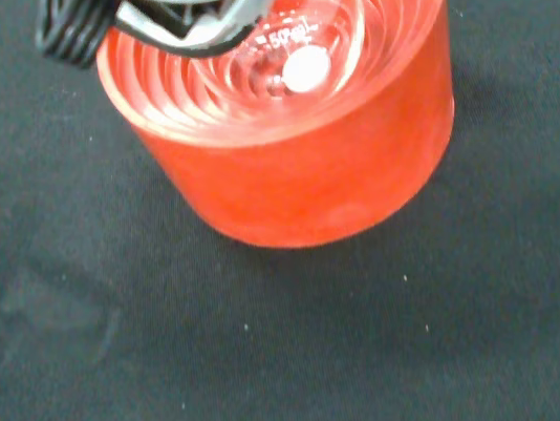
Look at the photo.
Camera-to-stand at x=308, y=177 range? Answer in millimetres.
About 157 mm
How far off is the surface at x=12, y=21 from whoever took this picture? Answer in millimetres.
About 281 mm
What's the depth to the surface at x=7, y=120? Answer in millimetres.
About 248 mm
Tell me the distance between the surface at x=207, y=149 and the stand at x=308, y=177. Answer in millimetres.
About 26 mm
